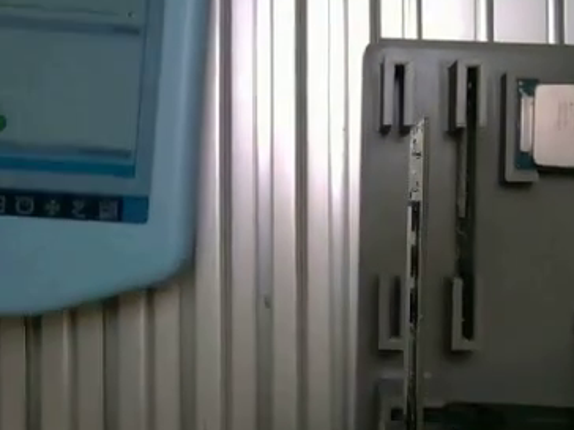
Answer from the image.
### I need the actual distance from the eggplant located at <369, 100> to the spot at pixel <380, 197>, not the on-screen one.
Not in the image

### how far apart the spot at pixel <82, 416> and the spot at pixel <532, 159>
Approx. 10.6 inches

### Where in the image can you see the teach pendant?
<18, 59>

### Can you see a grey parts tray?
Yes

### Where in the image can you see a processor?
<566, 125>

